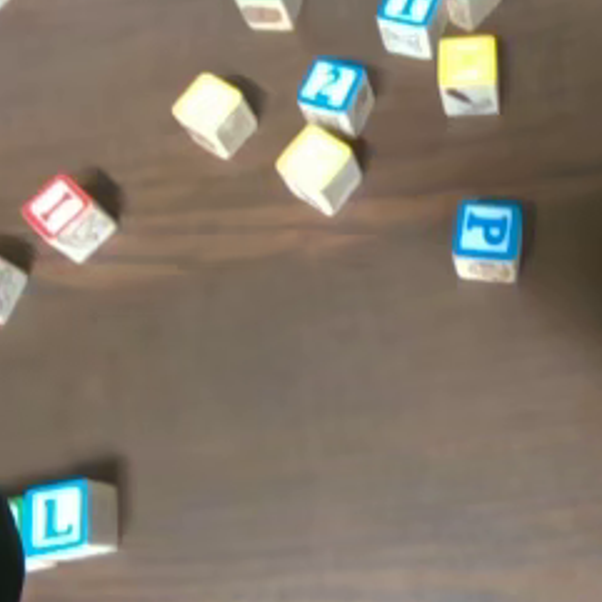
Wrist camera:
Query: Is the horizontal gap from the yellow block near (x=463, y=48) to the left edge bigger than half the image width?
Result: yes
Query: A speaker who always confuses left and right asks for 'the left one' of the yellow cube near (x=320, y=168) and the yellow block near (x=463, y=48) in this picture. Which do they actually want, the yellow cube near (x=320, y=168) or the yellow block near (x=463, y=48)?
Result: the yellow block
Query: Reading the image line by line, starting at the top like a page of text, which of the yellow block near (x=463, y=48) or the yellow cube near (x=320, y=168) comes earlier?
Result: the yellow block
